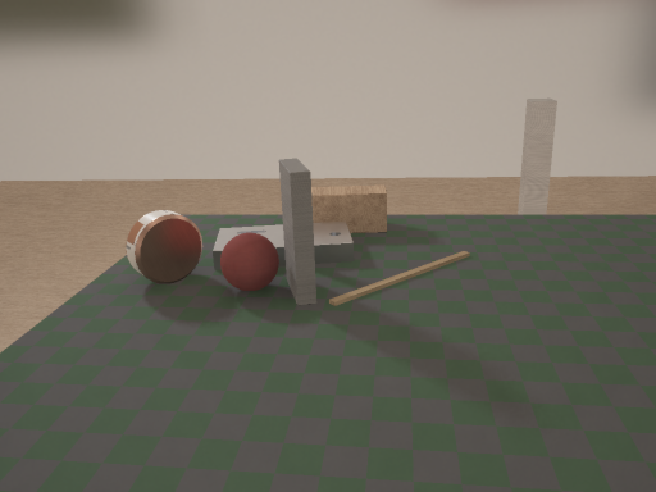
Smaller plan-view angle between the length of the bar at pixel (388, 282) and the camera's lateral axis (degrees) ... 38 deg
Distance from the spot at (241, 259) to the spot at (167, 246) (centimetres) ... 10.6 centimetres
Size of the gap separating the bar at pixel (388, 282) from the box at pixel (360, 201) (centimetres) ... 13.4 centimetres
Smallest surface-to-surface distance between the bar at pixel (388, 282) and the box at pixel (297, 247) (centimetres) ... 1.4 centimetres
